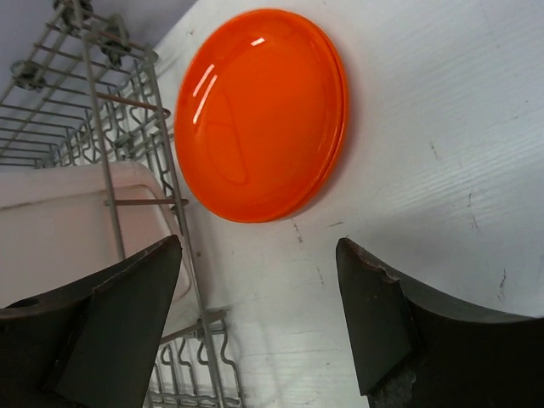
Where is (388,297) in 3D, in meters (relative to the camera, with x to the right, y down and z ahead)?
(0.029, 0.023, 0.084)

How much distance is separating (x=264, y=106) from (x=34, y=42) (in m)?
0.249

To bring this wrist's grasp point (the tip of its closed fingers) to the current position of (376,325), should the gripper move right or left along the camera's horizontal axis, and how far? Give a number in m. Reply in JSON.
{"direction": "right", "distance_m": 0.035}

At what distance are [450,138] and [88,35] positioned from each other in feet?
1.009

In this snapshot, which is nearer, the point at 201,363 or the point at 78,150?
the point at 201,363

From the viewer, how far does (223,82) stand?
261 millimetres

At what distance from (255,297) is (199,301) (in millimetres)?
45

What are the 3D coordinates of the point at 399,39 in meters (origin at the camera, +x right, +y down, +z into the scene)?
(0.075, -0.101, 0.196)

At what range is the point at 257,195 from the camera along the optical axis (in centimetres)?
24.5

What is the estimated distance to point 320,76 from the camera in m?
0.211

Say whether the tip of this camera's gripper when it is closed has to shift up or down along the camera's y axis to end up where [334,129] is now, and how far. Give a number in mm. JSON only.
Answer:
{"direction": "up", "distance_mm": 65}

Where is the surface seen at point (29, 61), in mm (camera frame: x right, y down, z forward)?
(-228, -138, 308)

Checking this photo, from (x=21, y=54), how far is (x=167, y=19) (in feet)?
0.497

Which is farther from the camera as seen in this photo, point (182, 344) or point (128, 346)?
point (182, 344)

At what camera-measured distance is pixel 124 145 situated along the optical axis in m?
0.369

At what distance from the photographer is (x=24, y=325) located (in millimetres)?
54

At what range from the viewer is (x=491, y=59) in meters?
0.169

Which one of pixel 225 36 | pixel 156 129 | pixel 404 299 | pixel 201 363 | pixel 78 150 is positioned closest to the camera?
pixel 404 299

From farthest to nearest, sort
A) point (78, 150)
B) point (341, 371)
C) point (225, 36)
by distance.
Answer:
point (78, 150), point (225, 36), point (341, 371)

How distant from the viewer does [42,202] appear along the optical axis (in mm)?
200

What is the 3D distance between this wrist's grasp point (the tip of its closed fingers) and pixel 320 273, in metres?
0.097

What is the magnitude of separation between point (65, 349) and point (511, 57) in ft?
0.706

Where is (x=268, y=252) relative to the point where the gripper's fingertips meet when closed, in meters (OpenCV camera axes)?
(0.003, 0.018, 0.112)

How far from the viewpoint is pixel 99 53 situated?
32.8 centimetres

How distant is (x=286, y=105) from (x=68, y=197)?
0.514ft

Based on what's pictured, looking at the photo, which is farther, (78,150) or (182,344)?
(78,150)

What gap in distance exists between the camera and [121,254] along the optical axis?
0.221 metres
